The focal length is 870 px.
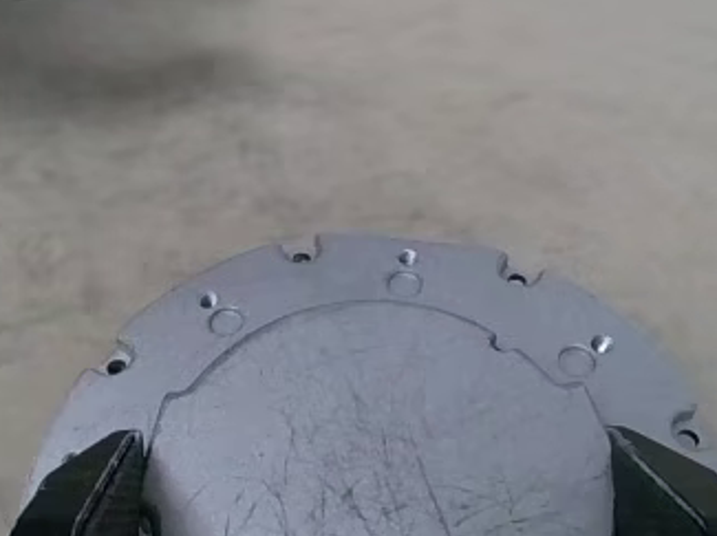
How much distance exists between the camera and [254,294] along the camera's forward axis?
12.0 cm

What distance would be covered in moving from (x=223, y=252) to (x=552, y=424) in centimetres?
8.6

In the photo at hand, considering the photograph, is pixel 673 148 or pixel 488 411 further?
pixel 673 148

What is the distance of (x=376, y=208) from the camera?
185 mm

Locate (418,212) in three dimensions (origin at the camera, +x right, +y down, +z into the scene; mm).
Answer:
(12, -11, 184)

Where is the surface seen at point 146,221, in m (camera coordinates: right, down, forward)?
(-0.043, -0.010, 0.177)

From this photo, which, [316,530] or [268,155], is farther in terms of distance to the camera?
[268,155]

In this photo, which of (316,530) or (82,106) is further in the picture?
(82,106)

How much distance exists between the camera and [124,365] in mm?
114

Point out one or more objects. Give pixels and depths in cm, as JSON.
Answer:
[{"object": "motor housing", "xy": [387, 530], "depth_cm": 9.6}]

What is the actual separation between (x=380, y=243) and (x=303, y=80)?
0.092 meters

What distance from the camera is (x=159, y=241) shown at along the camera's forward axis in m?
0.174

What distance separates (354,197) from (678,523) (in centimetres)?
11.3

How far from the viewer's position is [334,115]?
202 millimetres

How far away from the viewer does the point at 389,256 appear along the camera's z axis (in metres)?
0.125

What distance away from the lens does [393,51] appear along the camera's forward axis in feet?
0.713

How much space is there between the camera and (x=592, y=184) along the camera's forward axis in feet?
0.625

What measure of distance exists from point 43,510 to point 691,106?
175 mm
